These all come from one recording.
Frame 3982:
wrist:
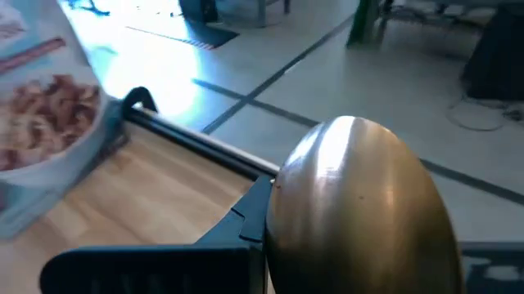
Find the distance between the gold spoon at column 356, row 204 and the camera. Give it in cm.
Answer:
6 cm
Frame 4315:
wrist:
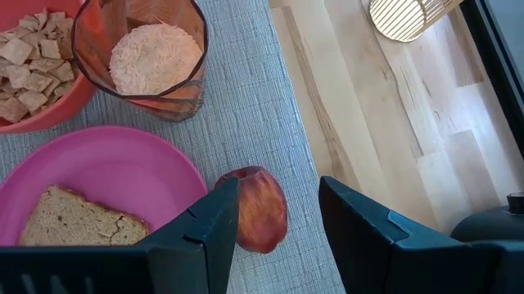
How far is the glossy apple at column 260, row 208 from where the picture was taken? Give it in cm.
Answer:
23 cm
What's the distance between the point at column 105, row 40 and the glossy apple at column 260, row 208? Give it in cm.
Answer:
18 cm
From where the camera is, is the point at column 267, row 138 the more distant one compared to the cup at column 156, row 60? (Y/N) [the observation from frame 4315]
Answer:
Y
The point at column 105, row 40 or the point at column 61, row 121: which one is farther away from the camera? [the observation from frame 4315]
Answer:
the point at column 61, row 121
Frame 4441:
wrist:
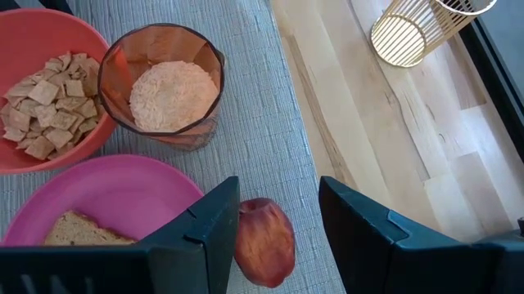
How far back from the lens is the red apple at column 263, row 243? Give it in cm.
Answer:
23 cm
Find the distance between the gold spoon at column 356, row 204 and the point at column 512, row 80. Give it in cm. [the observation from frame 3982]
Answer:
252 cm
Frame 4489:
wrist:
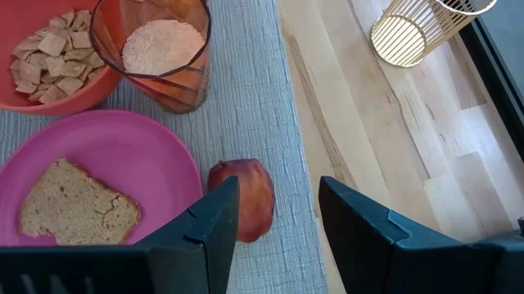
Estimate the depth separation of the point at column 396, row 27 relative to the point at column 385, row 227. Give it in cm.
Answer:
27 cm
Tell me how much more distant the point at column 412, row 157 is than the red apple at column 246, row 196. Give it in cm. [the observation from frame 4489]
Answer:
10 cm
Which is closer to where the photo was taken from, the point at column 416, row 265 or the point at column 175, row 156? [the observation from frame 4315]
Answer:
the point at column 416, row 265
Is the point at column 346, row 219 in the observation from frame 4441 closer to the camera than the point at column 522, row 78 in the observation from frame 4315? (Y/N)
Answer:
Y
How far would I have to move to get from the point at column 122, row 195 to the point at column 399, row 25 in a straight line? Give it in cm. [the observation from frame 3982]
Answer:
348 cm
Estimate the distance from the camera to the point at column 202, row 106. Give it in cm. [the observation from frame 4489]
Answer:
31 cm
